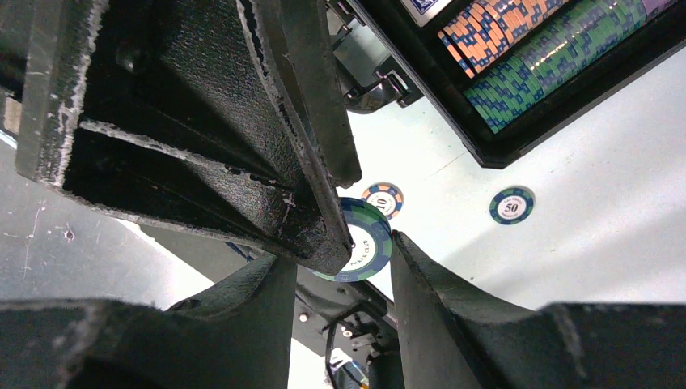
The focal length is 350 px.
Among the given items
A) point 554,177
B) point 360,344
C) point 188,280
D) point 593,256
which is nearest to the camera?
point 554,177

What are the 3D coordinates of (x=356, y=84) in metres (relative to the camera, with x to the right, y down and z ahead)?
(0.008, -0.085, 0.266)

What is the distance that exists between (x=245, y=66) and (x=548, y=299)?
430mm

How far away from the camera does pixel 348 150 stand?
151 mm

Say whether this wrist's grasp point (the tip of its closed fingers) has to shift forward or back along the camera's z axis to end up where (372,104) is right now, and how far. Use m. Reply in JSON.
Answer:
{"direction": "forward", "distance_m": 0.116}

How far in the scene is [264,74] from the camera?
73 millimetres

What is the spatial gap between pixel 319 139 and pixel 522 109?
172 millimetres

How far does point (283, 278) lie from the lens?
91 mm

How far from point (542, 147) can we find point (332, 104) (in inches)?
9.52

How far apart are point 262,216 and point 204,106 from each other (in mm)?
34

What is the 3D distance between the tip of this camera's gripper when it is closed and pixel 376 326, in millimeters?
43

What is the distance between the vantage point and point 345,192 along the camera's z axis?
0.336 meters

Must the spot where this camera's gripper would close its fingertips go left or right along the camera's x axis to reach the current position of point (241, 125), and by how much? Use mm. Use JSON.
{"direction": "left", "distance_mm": 25}

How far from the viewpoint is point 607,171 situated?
1.019 feet

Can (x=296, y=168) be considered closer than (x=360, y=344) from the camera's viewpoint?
Yes

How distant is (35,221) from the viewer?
37.1cm

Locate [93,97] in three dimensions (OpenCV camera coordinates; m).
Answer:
(-0.051, -0.020, 0.069)

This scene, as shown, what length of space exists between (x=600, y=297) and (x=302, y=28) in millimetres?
436

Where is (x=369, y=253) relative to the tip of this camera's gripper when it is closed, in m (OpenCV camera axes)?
(0.010, 0.006, -0.010)

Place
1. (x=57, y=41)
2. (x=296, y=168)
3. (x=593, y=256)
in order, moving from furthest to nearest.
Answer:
(x=593, y=256) > (x=296, y=168) > (x=57, y=41)

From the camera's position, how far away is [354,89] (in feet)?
0.875

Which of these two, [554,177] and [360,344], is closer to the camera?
[554,177]

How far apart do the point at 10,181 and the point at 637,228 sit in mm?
624

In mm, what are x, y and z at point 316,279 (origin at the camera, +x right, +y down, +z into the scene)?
(-33, 94, 391)

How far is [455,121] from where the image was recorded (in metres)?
0.246

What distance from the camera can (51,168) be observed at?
7.5 cm
